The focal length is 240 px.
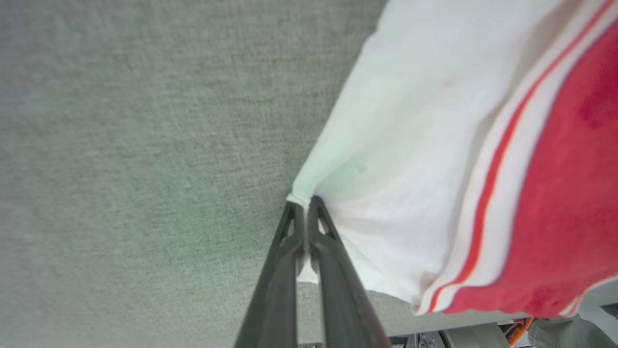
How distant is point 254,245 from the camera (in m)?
0.098

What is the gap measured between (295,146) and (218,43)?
0.035 m

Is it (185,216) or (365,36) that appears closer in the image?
(365,36)

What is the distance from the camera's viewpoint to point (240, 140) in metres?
0.075

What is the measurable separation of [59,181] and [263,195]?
0.221ft

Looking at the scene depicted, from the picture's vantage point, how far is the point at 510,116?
0.076 metres

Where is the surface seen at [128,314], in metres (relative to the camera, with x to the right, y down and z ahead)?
(-0.093, 0.075, 0.115)

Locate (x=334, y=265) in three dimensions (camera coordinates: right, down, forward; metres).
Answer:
(0.007, 0.027, 0.064)

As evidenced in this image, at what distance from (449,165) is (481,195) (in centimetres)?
2.1

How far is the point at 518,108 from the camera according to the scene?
0.075m

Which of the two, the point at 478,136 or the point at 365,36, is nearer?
the point at 365,36

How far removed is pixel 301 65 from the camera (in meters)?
0.064

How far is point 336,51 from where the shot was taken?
0.202ft

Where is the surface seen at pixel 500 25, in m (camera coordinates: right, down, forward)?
(0.052, -0.039, 0.061)

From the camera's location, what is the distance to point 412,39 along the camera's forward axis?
0.200ft

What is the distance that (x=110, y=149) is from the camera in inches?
2.74

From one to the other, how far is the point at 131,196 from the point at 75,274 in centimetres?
6.0

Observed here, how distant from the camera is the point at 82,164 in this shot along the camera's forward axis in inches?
2.79

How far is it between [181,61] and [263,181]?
0.142 feet

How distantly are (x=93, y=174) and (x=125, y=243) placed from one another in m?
0.032
